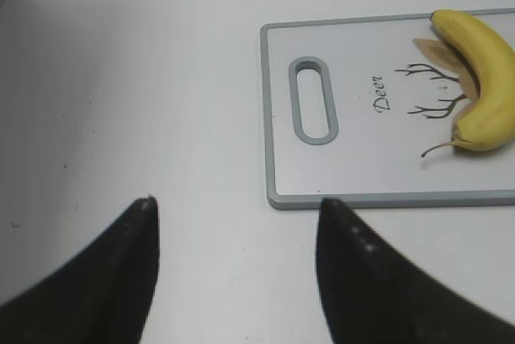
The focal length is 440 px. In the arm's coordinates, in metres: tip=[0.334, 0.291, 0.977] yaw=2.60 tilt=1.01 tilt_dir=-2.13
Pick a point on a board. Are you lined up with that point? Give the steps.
Board: at (362, 172)
Spot straight below the gripper: below the picture
Gap right in the picture ~ 0.111 m
Gap up in the picture ~ 0.139 m
Picture right, in the arm's axes = (cos(yaw), sin(yaw)) = (cos(2.60), sin(2.60)) = (-0.857, 0.516)
Picture up, in the arm's axes = (-sin(yaw), cos(yaw)) = (-0.516, -0.857)
Move = gap right * picture right + gap up * picture up = 0.111 * (-0.857, 0.516) + 0.139 * (-0.516, -0.857) = (-0.167, -0.062) m
Goal = tip + move = (0.334, 0.291) + (-0.167, -0.062) = (0.167, 0.229) m
Length of the move = sqrt((-0.167)**2 + (-0.062)**2) = 0.178 m
Lined up (within 0.02 m)? 0.178 >= 0.02, so no
